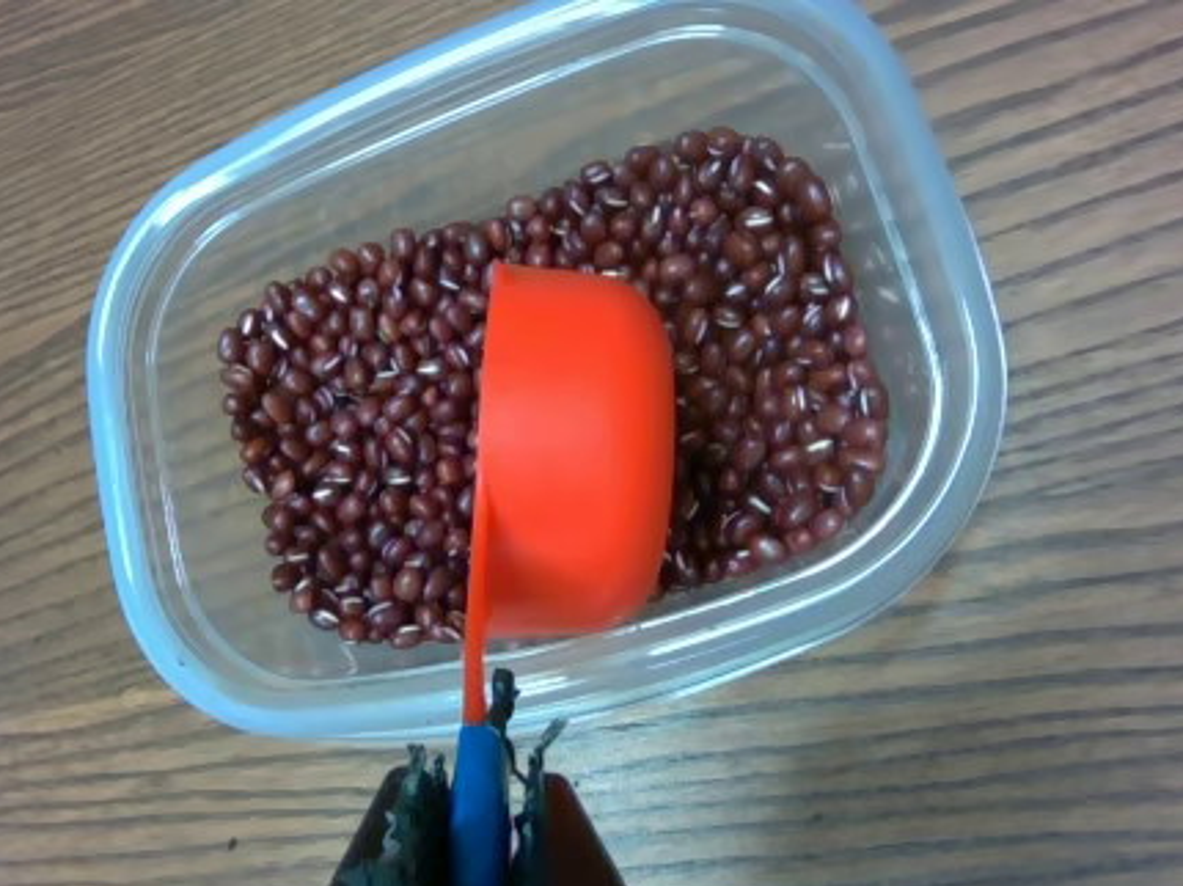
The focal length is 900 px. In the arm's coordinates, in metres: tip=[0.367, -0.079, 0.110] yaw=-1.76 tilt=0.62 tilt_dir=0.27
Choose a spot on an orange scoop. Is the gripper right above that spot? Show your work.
Orange scoop: pixel (573, 496)
Spot straight below the gripper: (663, 698)
Gap right in the image ≈ 0.001 m
Gap up in the image ≈ 0.038 m
Image right, in the arm's axes = (cos(yaw), sin(yaw)) = (cos(-1.76), sin(-1.76)) = (-0.188, -0.982)
Image up, in the arm's axes = (-sin(yaw), cos(yaw)) = (0.982, -0.188)
Move = gap right × image right + gap up × image up = 0.001 × (-0.188, -0.982) + 0.038 × (0.982, -0.188) = (0.037, -0.008) m
Goal = tip + move = (0.367, -0.079) + (0.037, -0.008) = (0.404, -0.087) m
Length of the move = √(0.037² + (-0.008)²) = 0.038 m
Lined up (within 0.02 m)? 0.038 ≥ 0.02, so no
